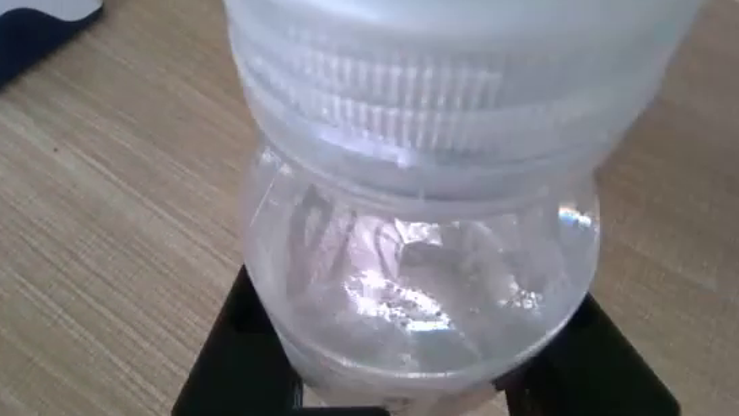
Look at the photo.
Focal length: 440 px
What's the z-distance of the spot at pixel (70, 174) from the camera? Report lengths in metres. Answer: 0.240
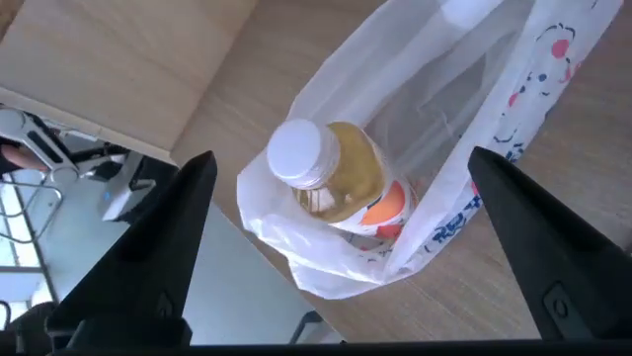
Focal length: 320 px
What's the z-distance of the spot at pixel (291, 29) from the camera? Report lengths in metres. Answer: 0.498
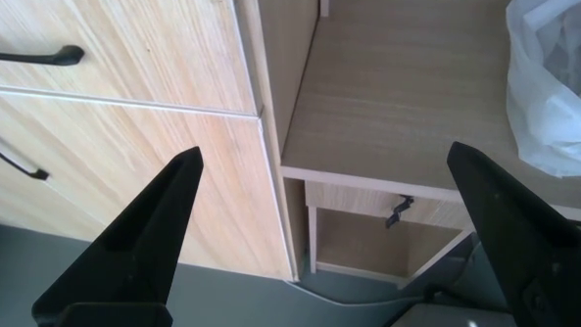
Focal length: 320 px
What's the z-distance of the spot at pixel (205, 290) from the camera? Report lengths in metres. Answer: 1.062
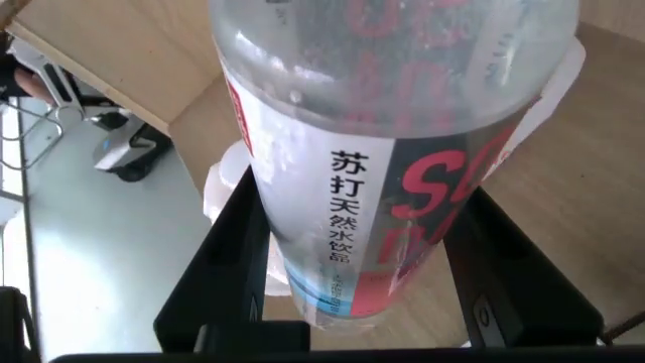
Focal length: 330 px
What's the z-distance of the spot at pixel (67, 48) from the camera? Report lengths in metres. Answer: 0.461
